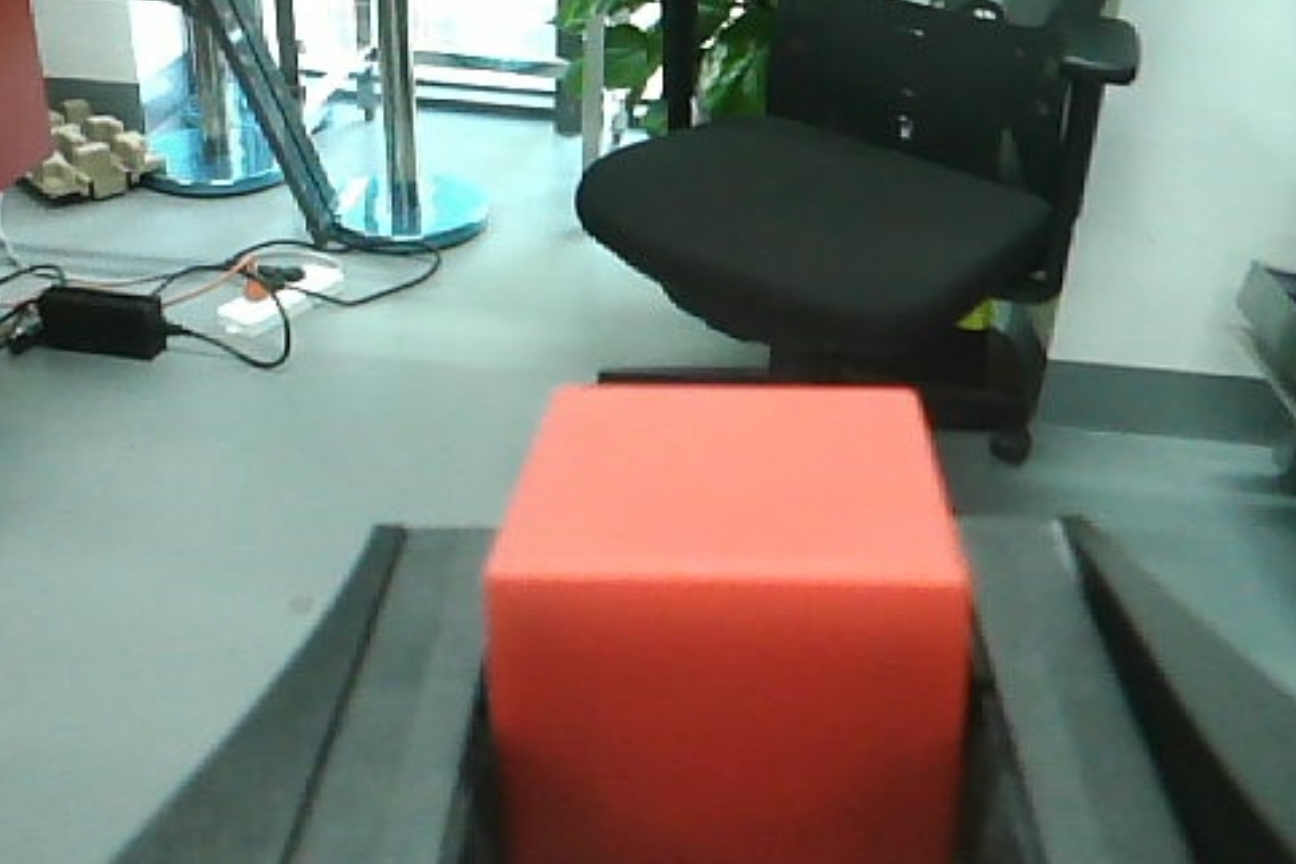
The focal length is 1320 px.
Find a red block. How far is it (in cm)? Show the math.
Location: (728, 586)
Edges: (489, 661), (967, 661)
Apparent size = 967 - 489 = 478 px
Actual size: about 3.0 cm
Distance = focal length * actual size / apparent size = 1320 * 3.0 / 478 = 8.3 cm
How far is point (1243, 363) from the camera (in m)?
1.909
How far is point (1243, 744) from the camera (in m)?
0.072
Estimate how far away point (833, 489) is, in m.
0.091
